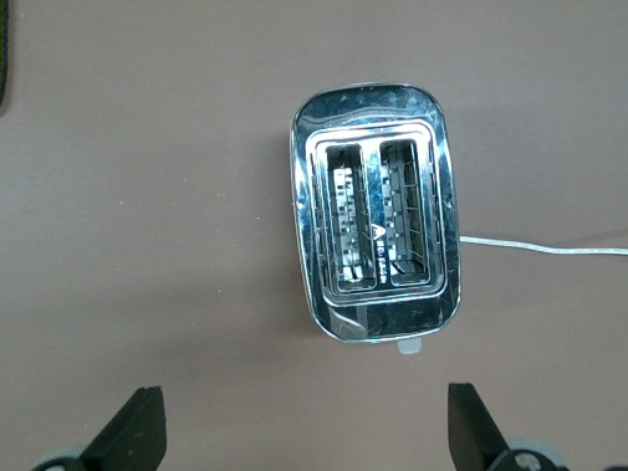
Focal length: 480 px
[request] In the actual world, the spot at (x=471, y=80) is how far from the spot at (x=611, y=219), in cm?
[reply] Roughly 26.4cm.
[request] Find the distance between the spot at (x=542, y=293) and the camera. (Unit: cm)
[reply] Maybe 63.2cm.
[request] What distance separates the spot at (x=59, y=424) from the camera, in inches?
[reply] Roughly 26.5in from the viewpoint.
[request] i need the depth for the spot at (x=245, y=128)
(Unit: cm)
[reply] Estimated at 63.1cm.
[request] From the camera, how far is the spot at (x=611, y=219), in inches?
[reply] The depth is 24.4in.
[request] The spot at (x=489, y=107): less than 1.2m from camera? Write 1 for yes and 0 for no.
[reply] 1
